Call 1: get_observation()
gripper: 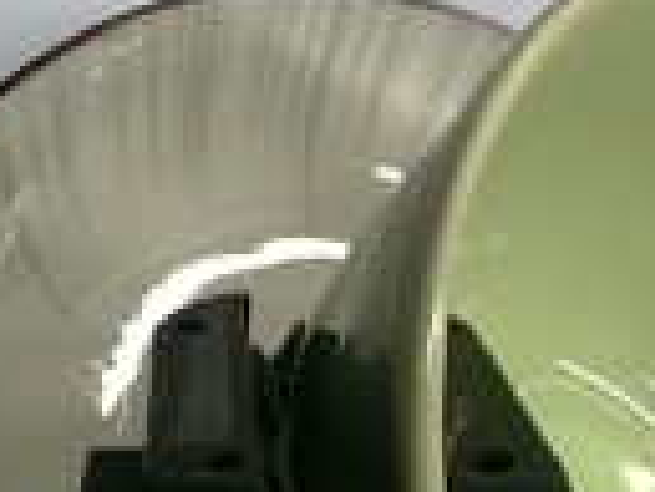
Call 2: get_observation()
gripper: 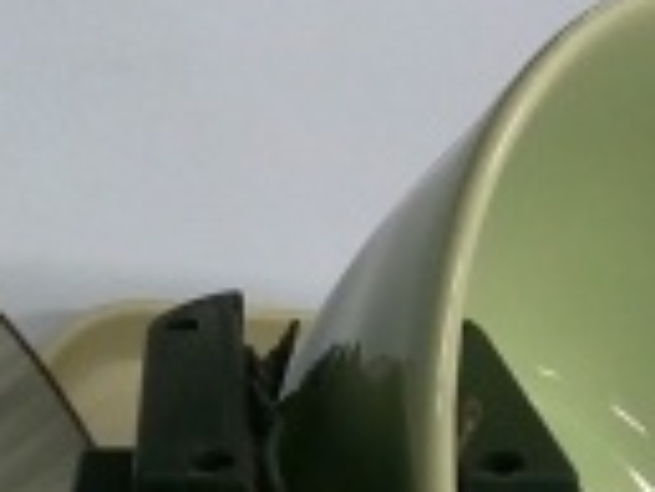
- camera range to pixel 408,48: 35.6 centimeters
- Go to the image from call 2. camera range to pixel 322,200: 28.6 centimeters
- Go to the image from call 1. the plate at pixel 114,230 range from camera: 14.6 centimeters
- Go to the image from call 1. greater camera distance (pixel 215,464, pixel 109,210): pixel 109,210
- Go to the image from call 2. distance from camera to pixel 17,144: 23.1 centimeters
